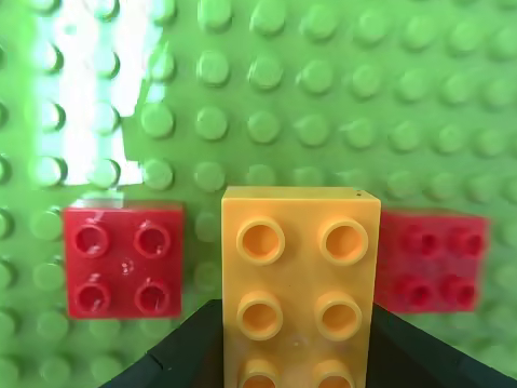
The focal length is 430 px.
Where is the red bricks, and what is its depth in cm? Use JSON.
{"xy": [123, 262], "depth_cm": 12.1}
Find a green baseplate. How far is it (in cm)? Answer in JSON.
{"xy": [336, 91], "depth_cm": 13.8}
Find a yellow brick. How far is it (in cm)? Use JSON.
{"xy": [299, 318], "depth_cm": 9.4}
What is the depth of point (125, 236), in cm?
11.9
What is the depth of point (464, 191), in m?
0.154
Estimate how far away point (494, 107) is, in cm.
14.8
